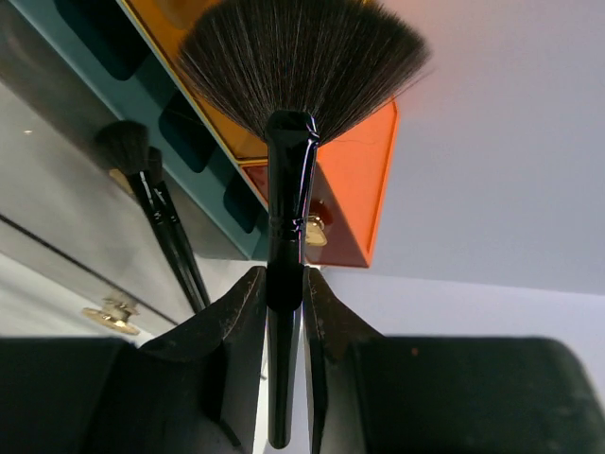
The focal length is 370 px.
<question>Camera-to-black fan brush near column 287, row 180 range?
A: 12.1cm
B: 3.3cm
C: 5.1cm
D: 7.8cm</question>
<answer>A</answer>
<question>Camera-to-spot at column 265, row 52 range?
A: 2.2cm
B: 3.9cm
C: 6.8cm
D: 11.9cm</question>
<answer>D</answer>
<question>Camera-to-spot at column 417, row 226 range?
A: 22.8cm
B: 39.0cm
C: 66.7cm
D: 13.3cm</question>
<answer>C</answer>
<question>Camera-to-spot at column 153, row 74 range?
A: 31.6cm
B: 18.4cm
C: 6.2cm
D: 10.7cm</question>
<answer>A</answer>
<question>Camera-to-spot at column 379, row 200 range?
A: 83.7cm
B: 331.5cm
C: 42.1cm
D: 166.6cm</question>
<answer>C</answer>
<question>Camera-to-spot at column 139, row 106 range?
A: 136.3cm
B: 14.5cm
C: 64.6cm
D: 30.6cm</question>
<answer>D</answer>
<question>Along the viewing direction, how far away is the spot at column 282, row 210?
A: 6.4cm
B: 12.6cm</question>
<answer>B</answer>
